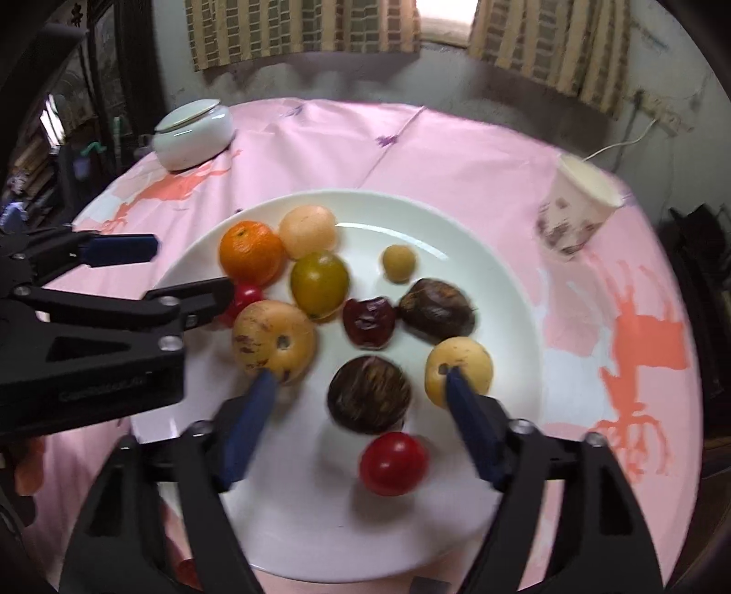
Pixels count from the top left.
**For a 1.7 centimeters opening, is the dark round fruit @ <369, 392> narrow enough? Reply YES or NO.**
NO

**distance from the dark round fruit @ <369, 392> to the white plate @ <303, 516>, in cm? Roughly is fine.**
8 centimeters

